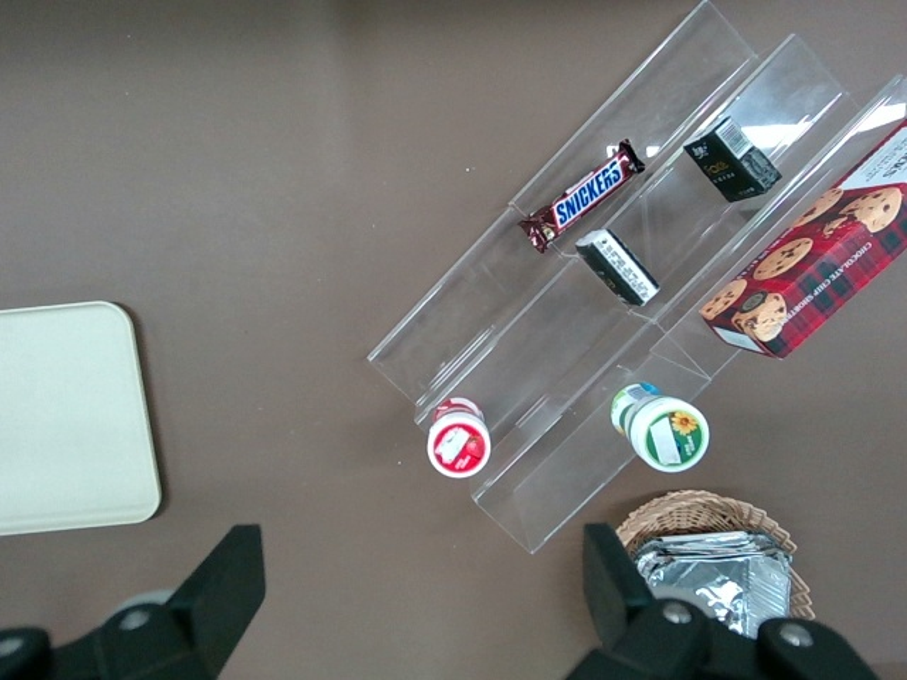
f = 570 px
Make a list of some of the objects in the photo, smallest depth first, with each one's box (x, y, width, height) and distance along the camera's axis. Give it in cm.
white green bottle: [611, 382, 99, 91]; 37.3 cm
white red bottle: [427, 397, 65, 82]; 42.7 cm
chocolate candy bar: [575, 230, 84, 76]; 44.5 cm
small black box: [685, 116, 96, 87]; 45.3 cm
chocolate candy bar: [520, 140, 125, 112]; 52.1 cm
clear acrylic organizer: [368, 3, 539, 549]; 61.9 cm
wicker basket: [616, 490, 199, 129]; 62.5 cm

